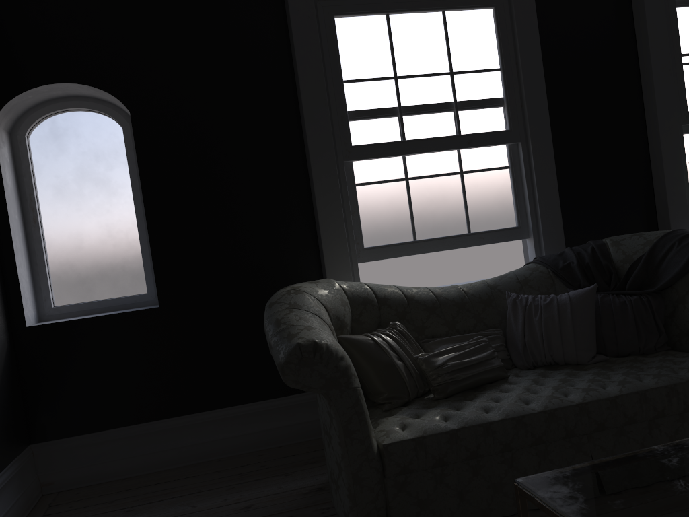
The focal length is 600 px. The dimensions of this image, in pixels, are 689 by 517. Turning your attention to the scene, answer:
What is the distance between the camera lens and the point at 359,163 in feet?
14.0

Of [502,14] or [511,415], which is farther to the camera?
[502,14]

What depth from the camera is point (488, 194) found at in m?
4.47

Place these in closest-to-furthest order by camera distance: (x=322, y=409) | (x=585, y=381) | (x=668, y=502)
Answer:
(x=668, y=502) → (x=322, y=409) → (x=585, y=381)

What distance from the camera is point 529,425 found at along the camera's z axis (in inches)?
109

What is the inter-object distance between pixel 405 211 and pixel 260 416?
1.78 meters

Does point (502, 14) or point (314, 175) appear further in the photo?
point (502, 14)

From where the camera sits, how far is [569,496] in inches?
62.8

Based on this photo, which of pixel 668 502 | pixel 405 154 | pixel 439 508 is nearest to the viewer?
pixel 668 502

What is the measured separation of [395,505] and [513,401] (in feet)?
2.52

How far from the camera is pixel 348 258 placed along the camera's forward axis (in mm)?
4136

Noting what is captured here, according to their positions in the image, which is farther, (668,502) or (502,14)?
(502,14)

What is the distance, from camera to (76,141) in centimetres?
420

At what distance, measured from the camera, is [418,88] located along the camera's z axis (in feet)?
14.1

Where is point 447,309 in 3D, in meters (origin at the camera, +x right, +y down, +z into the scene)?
(0.64, 0.24, 3.72)

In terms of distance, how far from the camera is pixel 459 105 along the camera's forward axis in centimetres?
436

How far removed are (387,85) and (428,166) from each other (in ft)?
2.11

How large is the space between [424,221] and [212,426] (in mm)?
2072

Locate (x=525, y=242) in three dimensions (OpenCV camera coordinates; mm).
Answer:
(1482, -228, 4893)

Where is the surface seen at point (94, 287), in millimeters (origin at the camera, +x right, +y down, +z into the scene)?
(-1776, 118, 4239)

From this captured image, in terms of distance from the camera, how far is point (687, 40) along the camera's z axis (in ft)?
15.6

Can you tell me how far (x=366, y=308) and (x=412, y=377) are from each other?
0.54 meters

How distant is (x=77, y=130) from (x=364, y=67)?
6.78ft
